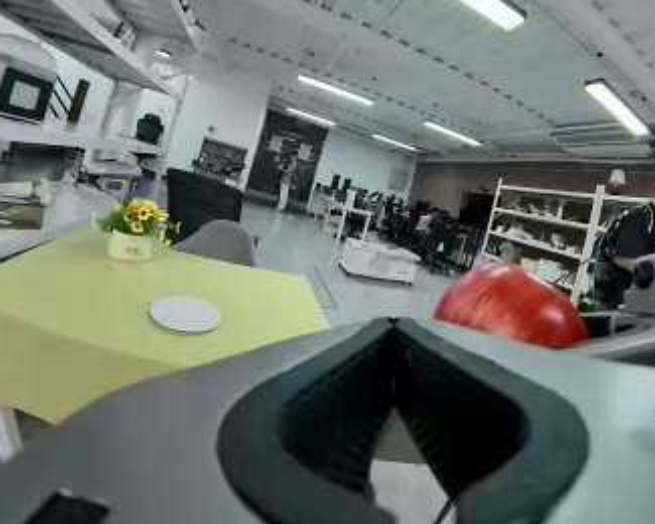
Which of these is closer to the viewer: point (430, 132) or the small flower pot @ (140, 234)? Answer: The small flower pot @ (140, 234).
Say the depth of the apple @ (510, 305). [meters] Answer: 0.12 m.
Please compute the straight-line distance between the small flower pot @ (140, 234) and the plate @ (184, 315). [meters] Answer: 0.33 m.
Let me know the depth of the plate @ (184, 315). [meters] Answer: 0.69 m.
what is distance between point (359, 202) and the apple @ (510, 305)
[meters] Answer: 5.20 m.
